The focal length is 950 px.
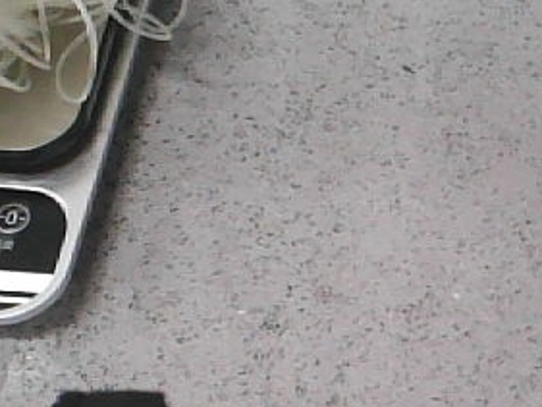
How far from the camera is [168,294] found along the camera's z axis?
34.5 cm

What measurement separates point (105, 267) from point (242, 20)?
13.5cm

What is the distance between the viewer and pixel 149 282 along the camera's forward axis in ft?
1.142

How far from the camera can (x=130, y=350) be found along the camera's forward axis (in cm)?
33.3

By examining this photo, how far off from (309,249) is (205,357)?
5.6cm

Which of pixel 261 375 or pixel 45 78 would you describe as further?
pixel 45 78

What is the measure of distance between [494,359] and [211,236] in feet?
0.372

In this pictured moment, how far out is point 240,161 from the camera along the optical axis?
379mm

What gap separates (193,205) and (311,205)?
45mm

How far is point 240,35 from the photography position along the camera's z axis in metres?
0.419

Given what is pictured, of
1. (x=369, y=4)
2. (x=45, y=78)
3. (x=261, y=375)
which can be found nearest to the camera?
(x=261, y=375)

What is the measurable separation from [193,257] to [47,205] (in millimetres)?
54

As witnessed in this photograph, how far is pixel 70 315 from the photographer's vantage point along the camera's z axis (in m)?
0.342

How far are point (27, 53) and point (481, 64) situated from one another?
18.5 cm

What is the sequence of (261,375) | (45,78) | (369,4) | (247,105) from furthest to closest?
(369,4)
(247,105)
(45,78)
(261,375)

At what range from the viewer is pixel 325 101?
15.61 inches

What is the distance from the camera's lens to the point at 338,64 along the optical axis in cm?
40.8

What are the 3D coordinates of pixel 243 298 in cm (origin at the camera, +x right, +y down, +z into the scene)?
(-0.9, 3.4, 34.3)

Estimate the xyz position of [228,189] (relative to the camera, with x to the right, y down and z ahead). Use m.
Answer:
(-0.016, -0.005, 0.371)

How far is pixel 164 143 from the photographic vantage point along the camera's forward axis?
38.5 cm

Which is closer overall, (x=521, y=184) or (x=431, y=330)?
(x=431, y=330)

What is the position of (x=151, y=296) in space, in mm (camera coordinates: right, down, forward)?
(-42, 33, 345)

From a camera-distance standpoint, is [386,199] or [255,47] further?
[255,47]
